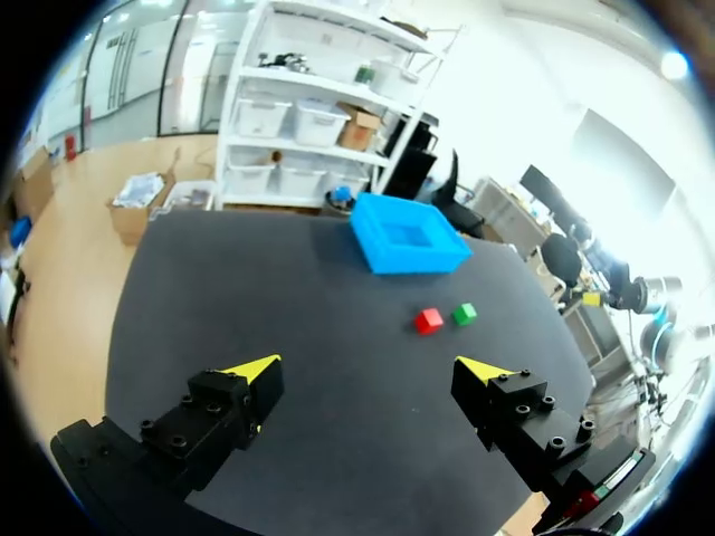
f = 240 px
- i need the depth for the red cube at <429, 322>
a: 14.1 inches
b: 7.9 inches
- a
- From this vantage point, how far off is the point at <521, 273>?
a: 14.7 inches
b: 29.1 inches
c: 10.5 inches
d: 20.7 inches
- b
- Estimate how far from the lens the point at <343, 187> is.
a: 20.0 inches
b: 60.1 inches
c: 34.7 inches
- b
